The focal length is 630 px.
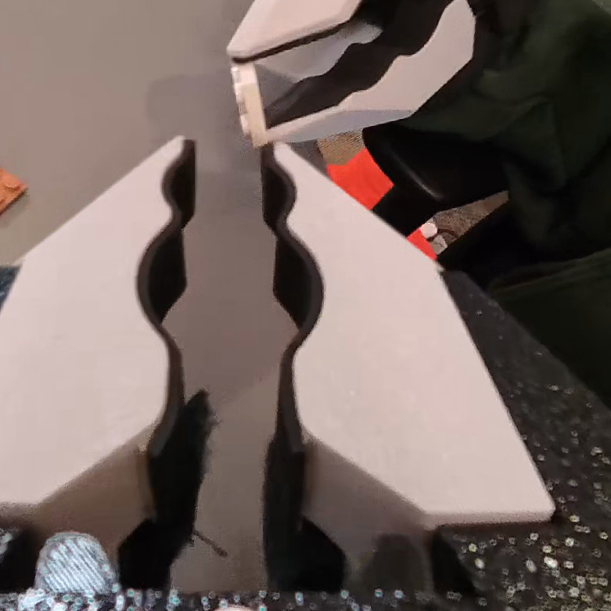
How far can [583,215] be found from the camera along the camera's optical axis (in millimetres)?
377

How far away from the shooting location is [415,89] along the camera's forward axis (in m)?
0.185

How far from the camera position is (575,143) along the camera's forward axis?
14.13 inches

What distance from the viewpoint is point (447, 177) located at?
354mm

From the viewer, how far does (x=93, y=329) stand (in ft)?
0.272

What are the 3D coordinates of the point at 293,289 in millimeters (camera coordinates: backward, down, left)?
(-107, -5, 3)

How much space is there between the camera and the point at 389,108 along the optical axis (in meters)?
0.175

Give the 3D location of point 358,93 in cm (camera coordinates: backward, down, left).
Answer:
(-15.9, -5.7, -1.3)

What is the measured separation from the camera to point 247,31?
0.132 meters

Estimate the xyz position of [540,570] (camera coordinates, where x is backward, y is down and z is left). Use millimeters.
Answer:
(-67, 23, -21)

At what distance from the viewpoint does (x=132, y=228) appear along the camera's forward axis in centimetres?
10.0

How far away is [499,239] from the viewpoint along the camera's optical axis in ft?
1.333
